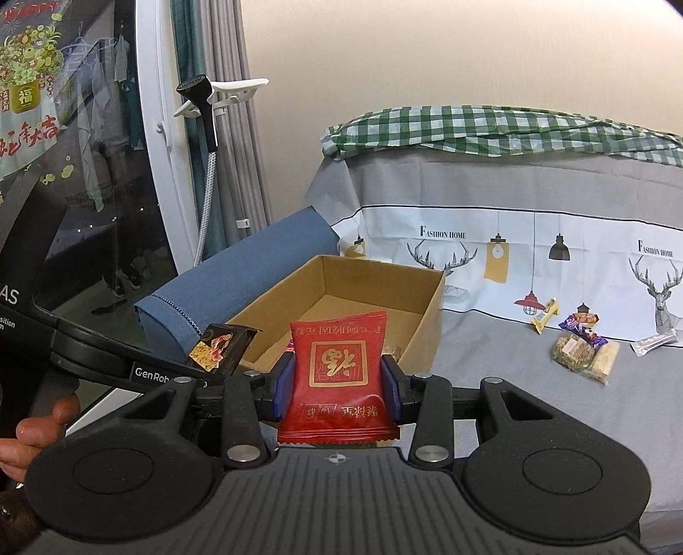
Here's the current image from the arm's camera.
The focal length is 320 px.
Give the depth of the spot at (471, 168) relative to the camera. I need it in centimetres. The depth is 75.0 centimetres.
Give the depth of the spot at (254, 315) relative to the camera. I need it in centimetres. The depth is 54.0 centimetres.
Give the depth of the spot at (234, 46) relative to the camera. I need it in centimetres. The depth is 95.0 centimetres.
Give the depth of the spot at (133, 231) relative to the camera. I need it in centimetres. The depth is 147.5 centimetres.
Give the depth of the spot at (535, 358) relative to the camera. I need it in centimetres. The depth is 49.6 centimetres.
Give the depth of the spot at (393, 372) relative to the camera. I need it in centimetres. The depth is 10.9 centimetres.
